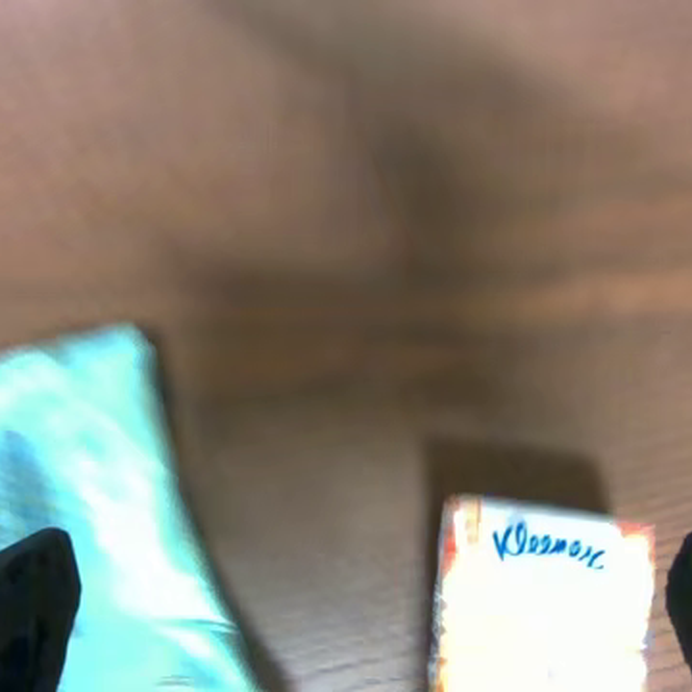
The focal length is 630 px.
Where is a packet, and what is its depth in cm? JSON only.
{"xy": [544, 583], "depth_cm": 15.8}
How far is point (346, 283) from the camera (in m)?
0.195
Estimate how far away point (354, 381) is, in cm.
18.9
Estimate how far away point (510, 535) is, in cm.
16.0
